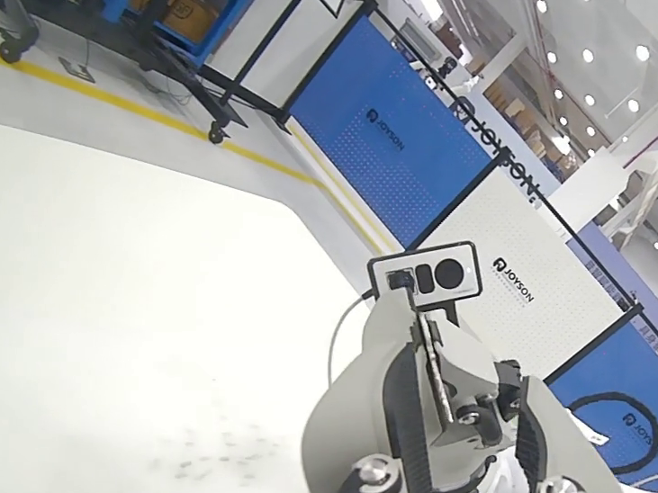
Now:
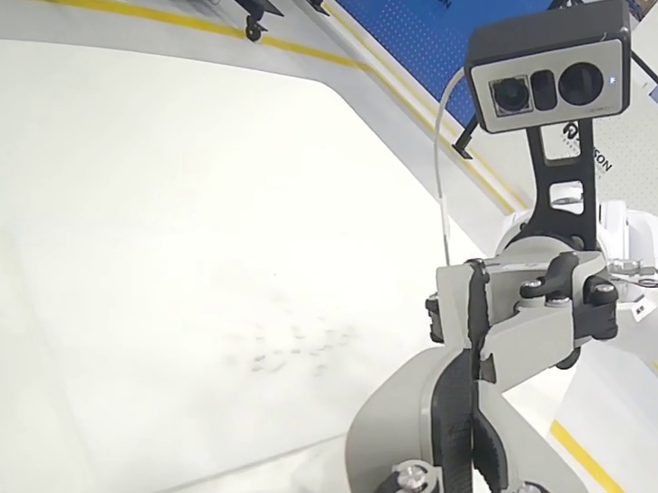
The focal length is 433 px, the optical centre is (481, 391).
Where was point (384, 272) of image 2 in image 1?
[321, 384]
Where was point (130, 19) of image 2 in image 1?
[95, 101]
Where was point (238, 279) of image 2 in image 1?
[176, 382]
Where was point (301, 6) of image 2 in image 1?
[266, 122]
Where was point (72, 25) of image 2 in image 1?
[34, 96]
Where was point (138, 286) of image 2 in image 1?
[73, 382]
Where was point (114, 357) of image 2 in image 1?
[36, 455]
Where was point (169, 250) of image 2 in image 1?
[112, 349]
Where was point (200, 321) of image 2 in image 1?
[131, 423]
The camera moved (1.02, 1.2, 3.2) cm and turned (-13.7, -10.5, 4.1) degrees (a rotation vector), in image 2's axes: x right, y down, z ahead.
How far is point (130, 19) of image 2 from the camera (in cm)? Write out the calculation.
Match in image 1: (95, 101)
Lens distortion: too large to triangulate
Estimated depth ≈ 153.6 cm
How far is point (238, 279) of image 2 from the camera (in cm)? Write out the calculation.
Match in image 1: (176, 382)
Lens distortion: too large to triangulate
Estimated depth ≈ 33.7 cm
